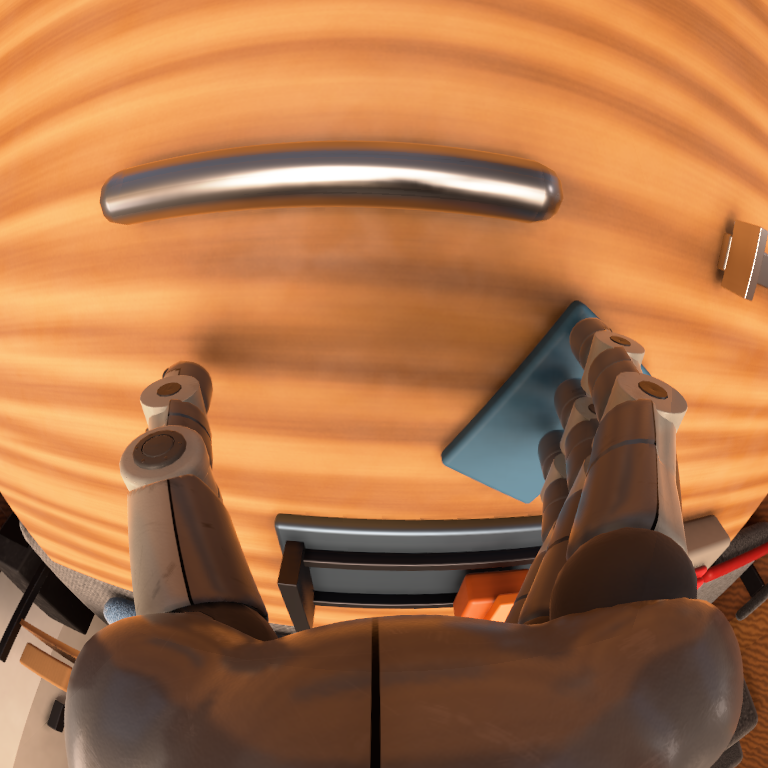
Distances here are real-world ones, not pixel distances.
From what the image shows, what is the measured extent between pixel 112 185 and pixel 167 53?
7.4 cm

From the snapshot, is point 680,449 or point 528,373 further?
point 680,449

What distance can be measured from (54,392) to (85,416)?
0.111 feet

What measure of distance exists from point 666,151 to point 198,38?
0.24 m

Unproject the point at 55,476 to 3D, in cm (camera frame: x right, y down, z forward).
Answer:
(-31.6, 8.9, 24.4)

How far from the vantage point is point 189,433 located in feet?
0.34

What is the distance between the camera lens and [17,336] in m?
0.17

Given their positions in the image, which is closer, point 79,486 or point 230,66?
point 230,66

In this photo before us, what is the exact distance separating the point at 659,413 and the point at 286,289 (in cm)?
15.8

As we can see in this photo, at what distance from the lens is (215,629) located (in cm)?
4.0

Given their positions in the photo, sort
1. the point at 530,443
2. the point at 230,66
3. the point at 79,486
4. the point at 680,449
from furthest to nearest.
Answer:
the point at 79,486
the point at 680,449
the point at 530,443
the point at 230,66

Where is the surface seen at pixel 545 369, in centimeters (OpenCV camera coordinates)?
(8.3, -0.7, 17.5)

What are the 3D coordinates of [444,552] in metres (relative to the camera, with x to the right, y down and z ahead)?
(0.045, 0.126, 0.252)

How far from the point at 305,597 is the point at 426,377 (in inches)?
7.53

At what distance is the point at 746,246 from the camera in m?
0.12

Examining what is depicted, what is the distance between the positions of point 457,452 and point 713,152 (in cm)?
24.1

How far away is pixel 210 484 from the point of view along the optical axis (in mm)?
102

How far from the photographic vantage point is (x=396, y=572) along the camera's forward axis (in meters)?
0.27

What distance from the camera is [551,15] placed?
0.09 m

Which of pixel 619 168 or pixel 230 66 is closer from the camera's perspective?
pixel 230 66

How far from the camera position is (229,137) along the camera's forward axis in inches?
5.06

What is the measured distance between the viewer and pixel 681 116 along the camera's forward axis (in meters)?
0.11

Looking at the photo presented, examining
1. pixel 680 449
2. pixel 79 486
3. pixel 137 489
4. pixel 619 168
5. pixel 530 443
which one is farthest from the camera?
pixel 79 486
